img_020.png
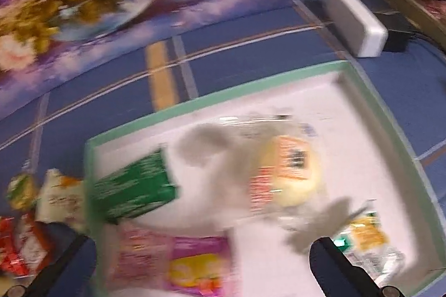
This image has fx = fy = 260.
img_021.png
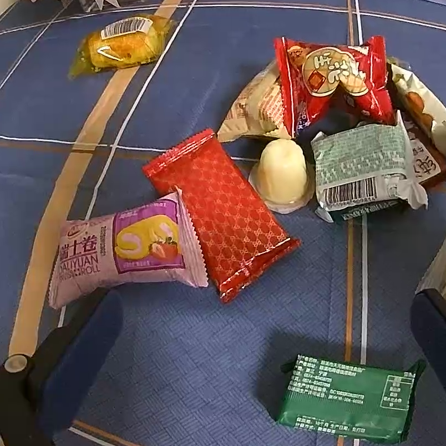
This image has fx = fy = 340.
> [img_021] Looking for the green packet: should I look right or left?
right
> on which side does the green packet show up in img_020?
left
